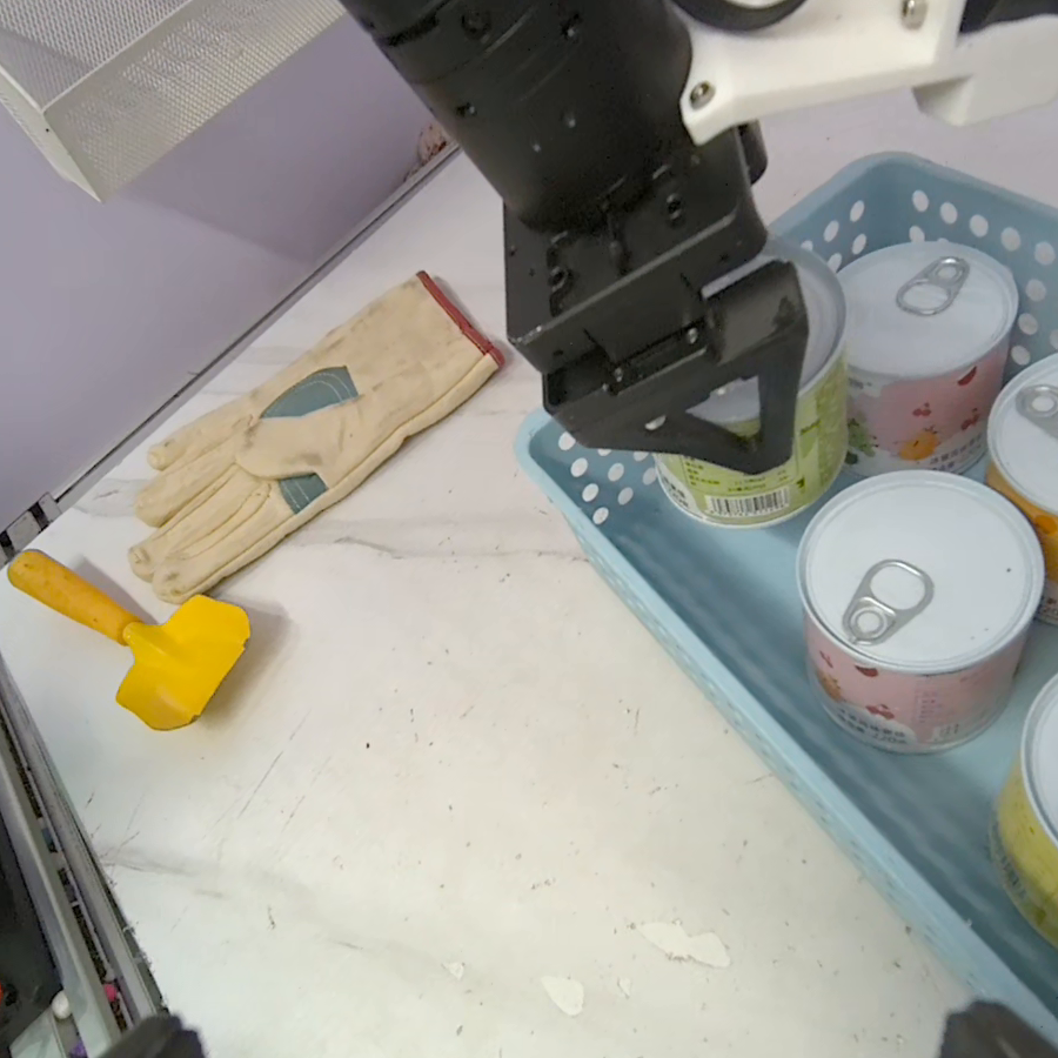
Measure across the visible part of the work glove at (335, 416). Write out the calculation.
Physical size ≈ 25.0 cm
Opposite edges: (128, 555), (472, 325)
Apparent size = √((472 − 128)² + (555 − 325)²) = 414 px
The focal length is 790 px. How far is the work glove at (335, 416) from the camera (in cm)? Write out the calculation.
Distance from the camera = focal length × physical size / apparent size = 790 × 25.0 / 414 = 47.7 cm
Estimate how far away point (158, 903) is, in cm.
36.7
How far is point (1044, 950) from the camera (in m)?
0.250
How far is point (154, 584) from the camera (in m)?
0.466
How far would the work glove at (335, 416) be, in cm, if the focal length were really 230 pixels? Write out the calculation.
Distance from the camera = focal length × physical size / apparent size = 230 × 25.0 / 414 = 13.9 cm
